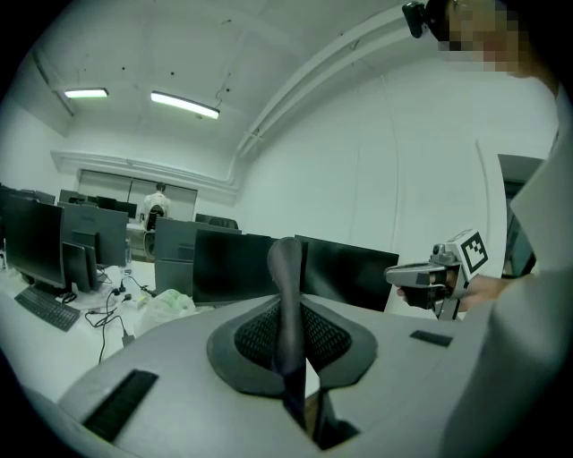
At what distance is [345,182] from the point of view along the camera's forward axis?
974 mm

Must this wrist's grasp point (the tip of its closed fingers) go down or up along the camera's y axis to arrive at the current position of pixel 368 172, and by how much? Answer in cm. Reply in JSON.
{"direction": "up", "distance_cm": 44.7}

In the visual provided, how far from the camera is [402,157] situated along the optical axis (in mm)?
631

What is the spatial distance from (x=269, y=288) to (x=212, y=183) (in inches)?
121.46

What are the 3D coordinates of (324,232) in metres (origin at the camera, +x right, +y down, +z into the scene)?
(0.304, 0.032, 1.080)

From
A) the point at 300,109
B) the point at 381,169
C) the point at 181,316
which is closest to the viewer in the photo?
the point at 181,316

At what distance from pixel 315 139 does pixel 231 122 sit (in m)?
2.19

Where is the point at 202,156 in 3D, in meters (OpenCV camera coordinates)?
(-1.899, -1.606, 2.539)

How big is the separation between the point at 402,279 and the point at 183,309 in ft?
1.92

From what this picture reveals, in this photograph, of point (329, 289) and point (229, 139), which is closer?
point (329, 289)

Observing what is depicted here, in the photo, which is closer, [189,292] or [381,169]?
[189,292]

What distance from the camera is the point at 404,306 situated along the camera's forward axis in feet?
1.74

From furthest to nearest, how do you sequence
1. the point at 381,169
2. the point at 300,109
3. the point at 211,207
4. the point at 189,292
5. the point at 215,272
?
1. the point at 211,207
2. the point at 300,109
3. the point at 381,169
4. the point at 189,292
5. the point at 215,272

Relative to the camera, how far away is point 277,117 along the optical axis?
65.17 inches

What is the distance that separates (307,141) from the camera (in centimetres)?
143.4

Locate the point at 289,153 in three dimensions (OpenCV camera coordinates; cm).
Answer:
(3.2, -103.6, 172.3)

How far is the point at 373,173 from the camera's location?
2.591 feet

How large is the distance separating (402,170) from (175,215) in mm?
3927

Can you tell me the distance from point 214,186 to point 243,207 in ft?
3.03

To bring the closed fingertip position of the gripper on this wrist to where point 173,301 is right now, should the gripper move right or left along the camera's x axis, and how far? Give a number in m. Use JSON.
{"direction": "left", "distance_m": 0.393}

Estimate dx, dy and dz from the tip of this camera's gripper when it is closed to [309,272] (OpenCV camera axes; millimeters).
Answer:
(130, 224, 705)

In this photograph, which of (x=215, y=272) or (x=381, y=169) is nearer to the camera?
(x=215, y=272)

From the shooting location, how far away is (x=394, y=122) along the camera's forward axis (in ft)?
2.15

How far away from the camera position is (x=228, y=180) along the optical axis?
2.81m

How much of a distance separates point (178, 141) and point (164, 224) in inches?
114.80

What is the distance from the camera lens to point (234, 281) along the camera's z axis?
552 millimetres

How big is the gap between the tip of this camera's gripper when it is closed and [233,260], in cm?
51.1
